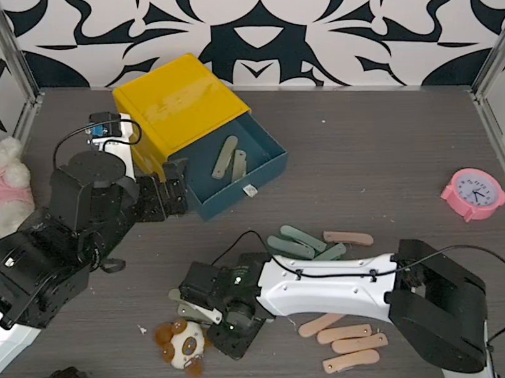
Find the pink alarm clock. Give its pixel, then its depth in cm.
(472, 193), 100.6 cm
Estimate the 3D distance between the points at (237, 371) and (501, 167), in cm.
75.9
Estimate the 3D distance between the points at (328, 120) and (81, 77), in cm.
64.7
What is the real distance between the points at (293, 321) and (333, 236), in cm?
19.0
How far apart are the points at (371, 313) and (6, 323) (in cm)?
35.6
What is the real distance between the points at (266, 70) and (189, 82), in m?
0.344
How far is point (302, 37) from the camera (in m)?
1.155
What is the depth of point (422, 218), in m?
0.992
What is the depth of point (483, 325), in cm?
50.3
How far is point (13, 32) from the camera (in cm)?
113.1
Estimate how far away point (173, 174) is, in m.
0.589
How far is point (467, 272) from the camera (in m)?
0.521
